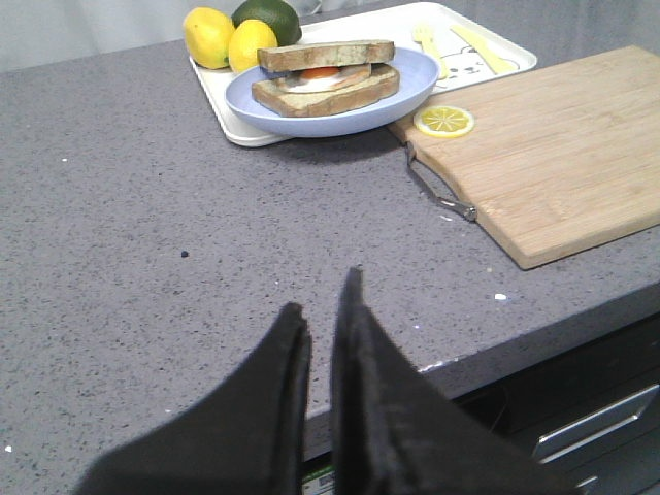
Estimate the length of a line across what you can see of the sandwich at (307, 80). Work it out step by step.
Actual size ~ 15.9 cm
Endpoints: (252, 85), (398, 73)
Apparent size = sqrt((398 - 252)**2 + (85 - 73)**2) = 146 px
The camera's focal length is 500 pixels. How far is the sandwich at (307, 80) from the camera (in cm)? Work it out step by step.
Distance from the camera = focal length * actual size / apparent size = 500 * 15.9 / 146 = 54.5 cm
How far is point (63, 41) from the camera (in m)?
0.709
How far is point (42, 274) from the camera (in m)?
0.397
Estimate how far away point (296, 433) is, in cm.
8.6
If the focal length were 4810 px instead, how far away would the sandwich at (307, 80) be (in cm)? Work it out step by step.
Distance from the camera = focal length * actual size / apparent size = 4810 * 15.9 / 146 = 523.8 cm
